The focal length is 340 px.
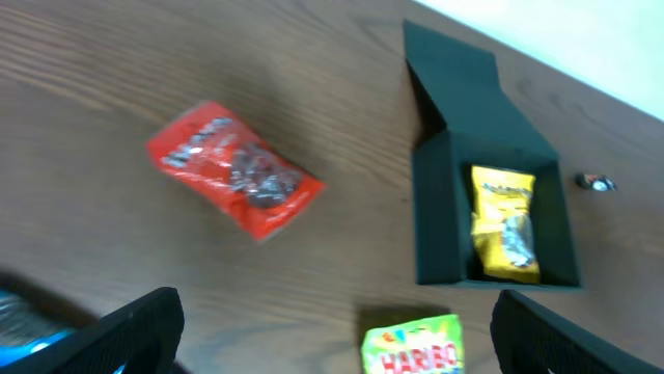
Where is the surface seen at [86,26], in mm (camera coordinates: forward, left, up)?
(347, 258, 168)

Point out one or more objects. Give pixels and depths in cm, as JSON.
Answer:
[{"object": "red packet", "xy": [233, 170], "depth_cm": 32.7}, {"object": "container", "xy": [454, 76], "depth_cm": 53.9}]

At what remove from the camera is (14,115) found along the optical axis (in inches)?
11.88

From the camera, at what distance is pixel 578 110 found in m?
0.675

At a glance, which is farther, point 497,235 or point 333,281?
point 497,235

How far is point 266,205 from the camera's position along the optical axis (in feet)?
1.084

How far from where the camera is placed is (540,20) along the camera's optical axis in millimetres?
596

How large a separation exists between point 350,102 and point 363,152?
0.236 feet

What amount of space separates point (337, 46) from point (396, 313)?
0.361 m

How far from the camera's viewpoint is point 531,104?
0.617 m

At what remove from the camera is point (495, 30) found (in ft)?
2.044

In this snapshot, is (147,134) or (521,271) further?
(521,271)

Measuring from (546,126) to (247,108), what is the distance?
0.540 m

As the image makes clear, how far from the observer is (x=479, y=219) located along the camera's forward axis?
0.459 metres

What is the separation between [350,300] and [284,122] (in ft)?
0.728

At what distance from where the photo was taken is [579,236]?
568mm

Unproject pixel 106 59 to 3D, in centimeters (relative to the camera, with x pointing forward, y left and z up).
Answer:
(34.6, 23.7, 13.3)

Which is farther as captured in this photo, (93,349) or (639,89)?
(639,89)
